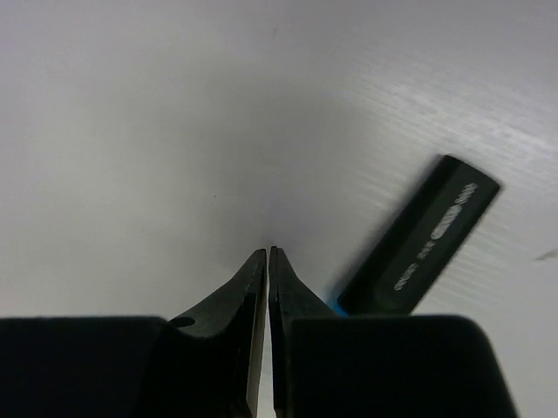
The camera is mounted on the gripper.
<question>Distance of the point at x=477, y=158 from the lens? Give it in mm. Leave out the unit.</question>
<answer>128</answer>
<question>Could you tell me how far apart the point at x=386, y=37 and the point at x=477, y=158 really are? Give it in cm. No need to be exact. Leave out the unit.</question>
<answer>6</answer>
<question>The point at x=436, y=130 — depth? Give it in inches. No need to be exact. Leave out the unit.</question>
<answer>5</answer>
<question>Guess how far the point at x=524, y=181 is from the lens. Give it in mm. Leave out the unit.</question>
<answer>127</answer>
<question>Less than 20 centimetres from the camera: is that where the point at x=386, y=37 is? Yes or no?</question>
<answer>Yes.</answer>
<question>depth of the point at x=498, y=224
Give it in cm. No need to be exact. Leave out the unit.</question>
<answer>13</answer>
